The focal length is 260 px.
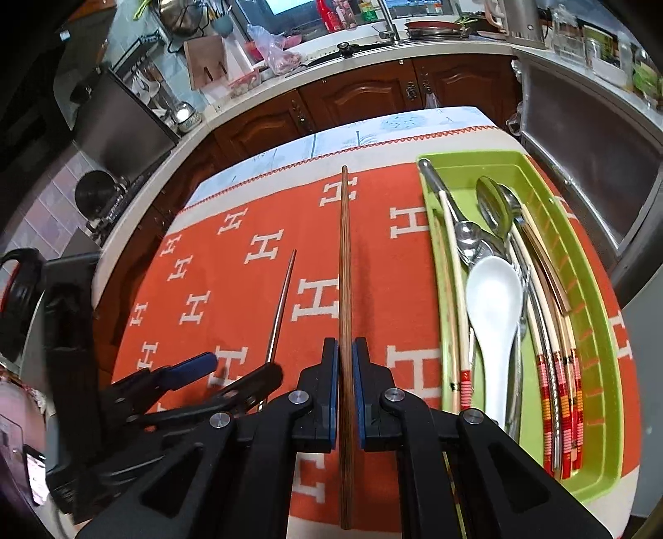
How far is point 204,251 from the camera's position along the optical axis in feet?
1.135

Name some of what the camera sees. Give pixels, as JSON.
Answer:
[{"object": "wooden chopstick", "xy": [344, 265]}]

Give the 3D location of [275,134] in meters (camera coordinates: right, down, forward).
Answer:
(-0.235, -0.521, 0.751)

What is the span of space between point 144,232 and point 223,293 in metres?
0.412

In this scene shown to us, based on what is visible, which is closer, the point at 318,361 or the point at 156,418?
the point at 156,418

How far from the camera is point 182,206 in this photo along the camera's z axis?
608 mm

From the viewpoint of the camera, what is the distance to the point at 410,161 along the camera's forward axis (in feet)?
0.983

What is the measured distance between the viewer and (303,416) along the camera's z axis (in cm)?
7.5

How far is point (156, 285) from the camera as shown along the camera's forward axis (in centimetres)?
35.8

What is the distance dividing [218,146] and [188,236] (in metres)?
0.590

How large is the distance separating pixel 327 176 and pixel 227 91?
103.8 cm

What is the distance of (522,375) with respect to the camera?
0.431 ft

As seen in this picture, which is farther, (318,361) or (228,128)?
(228,128)

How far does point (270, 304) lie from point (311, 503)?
0.185 m

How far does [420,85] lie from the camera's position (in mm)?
593

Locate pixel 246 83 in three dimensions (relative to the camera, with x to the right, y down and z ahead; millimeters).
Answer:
(-424, -887, 800)

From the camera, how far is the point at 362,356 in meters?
0.108

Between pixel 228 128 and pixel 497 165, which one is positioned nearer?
pixel 497 165
